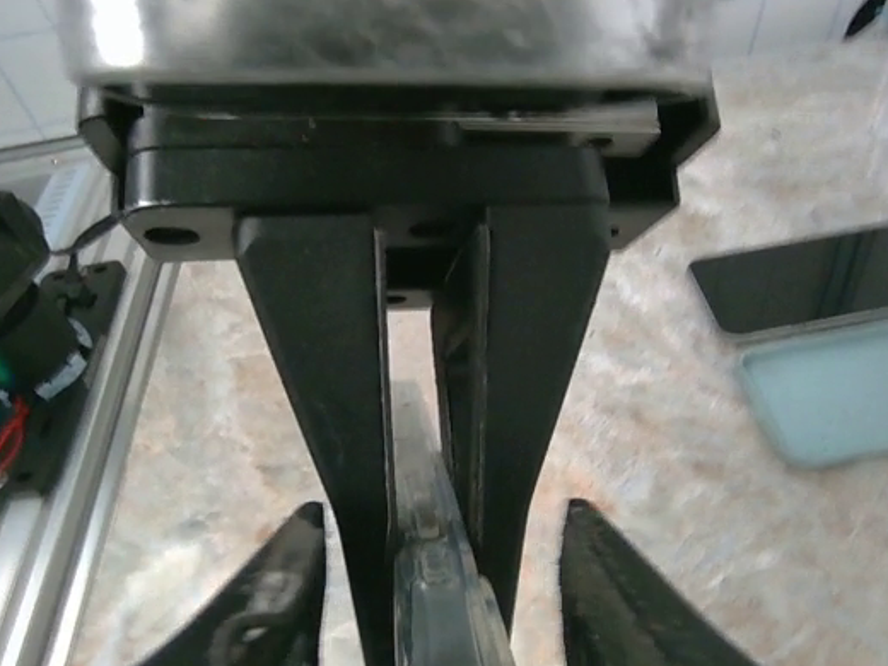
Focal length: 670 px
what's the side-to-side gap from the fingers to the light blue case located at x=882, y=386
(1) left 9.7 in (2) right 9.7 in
(2) right 9.7 in
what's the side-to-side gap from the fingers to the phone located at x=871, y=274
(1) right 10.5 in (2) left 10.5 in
(1) right 10.5 in
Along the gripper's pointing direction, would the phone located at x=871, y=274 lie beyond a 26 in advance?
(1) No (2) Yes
(1) No
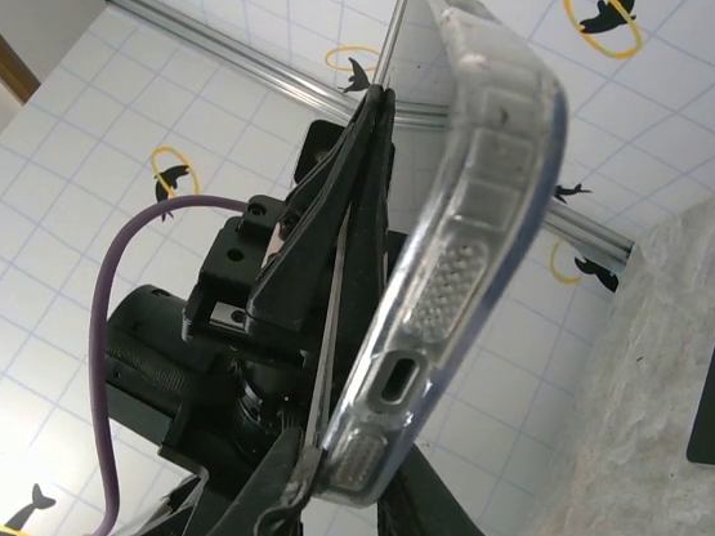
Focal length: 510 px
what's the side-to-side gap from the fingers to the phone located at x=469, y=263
Right 0.5 in.
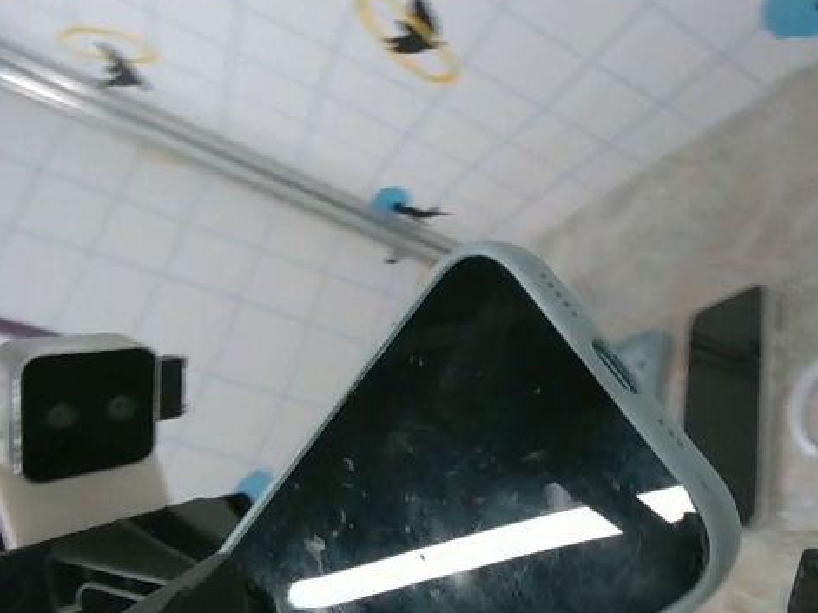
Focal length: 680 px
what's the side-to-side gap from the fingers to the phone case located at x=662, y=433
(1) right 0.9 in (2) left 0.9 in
(1) right 0.9 in
